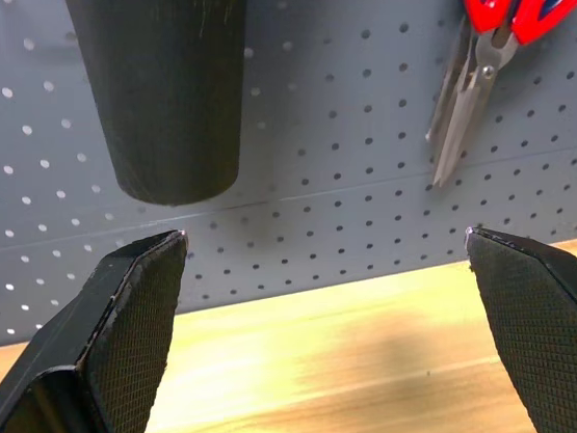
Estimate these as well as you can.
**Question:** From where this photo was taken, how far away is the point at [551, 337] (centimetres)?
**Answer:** 7.2 cm

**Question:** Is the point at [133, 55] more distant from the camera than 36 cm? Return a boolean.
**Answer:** False

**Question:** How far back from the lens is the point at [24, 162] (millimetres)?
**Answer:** 259 mm

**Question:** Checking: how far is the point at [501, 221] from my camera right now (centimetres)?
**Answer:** 34.8 cm

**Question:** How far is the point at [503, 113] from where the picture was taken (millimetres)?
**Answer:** 279 mm

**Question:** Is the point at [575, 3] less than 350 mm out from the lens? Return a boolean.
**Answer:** True

